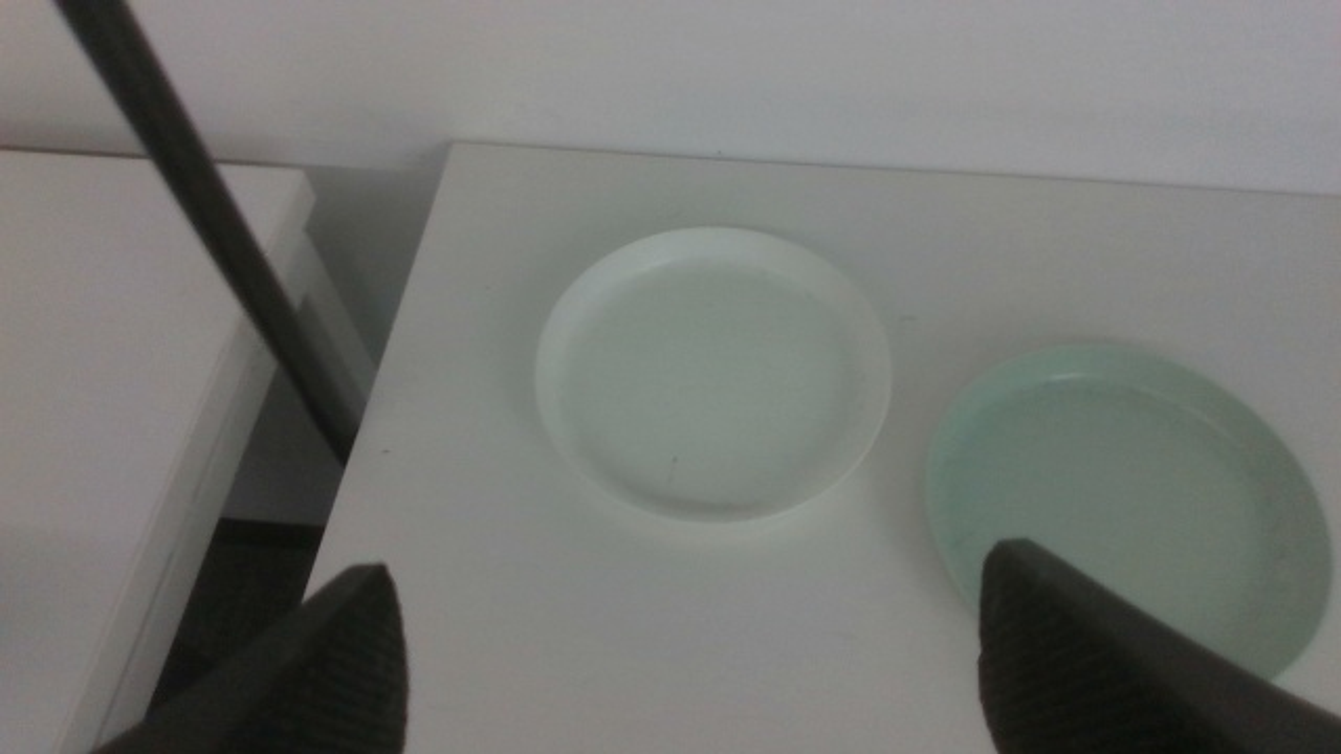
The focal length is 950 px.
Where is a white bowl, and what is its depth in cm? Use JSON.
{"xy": [713, 375], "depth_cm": 52.6}
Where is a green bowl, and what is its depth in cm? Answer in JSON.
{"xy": [1134, 499], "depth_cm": 48.6}
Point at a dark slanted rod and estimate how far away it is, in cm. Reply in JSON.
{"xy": [210, 210], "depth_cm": 37.0}
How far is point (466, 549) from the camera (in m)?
0.47
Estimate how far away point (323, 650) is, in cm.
9.4
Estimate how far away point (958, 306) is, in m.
0.56
